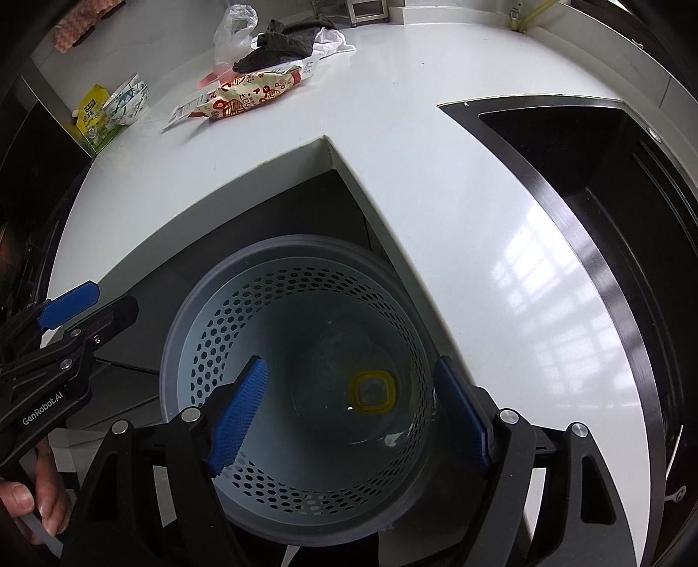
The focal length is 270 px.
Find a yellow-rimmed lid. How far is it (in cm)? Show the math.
Pixel: (372, 391)
Opposite edges: (349, 393), (395, 391)
Size in pixels = √((395 − 349)² + (393 − 391)²) = 46 px
True size ≈ 7.2 cm
Distance from the camera = focal length × true size ÷ size in pixels = 270 × 7.2 ÷ 46 = 42.3 cm
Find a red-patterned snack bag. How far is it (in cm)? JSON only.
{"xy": [249, 96], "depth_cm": 19.5}
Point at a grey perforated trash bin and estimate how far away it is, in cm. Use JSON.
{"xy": [279, 253], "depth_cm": 22.9}
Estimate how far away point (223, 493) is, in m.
0.174
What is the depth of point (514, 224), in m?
0.123
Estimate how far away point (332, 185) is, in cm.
22.1
